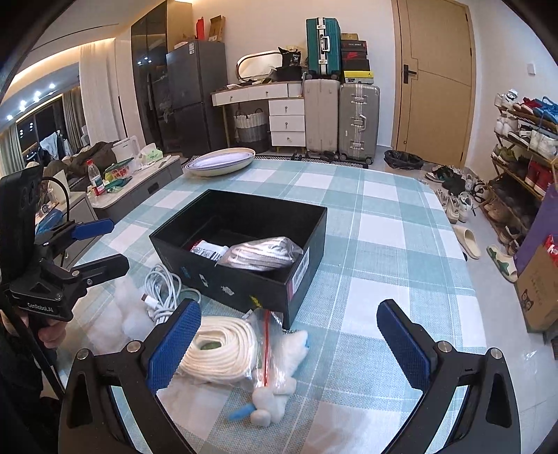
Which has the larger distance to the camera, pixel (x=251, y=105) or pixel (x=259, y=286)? pixel (x=251, y=105)
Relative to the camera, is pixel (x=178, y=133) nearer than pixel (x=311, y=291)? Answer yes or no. no
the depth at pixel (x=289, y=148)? 202.8 cm
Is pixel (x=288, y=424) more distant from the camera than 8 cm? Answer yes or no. yes
